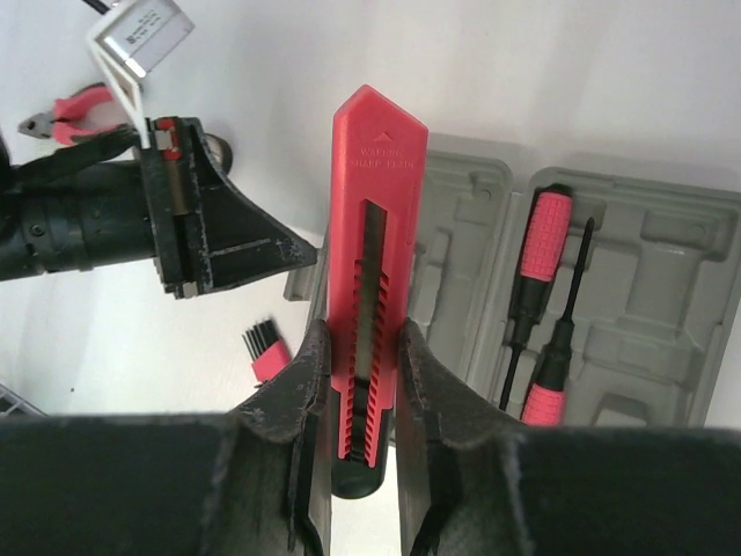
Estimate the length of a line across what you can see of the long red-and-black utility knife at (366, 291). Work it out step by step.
Actual size ~ 2.2 cm
Opposite edges: (328, 290), (407, 294)
Apparent size = sqrt((407 - 328)**2 + (294 - 290)**2) = 79 px
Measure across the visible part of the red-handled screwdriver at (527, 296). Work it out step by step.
Actual size ~ 2.0 cm
Opposite edges: (514, 293), (547, 301)
Apparent size = sqrt((547 - 514)**2 + (301 - 293)**2) = 34 px
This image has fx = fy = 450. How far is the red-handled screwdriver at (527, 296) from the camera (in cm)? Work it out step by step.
Depth = focal length * actual size / apparent size = 450 * 2.0 / 34 = 26.5 cm
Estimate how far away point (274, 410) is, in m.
0.078
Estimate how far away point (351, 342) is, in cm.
13.3
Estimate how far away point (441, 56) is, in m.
0.323
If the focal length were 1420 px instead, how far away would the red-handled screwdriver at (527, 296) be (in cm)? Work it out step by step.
Depth = focal length * actual size / apparent size = 1420 * 2.0 / 34 = 83.5 cm
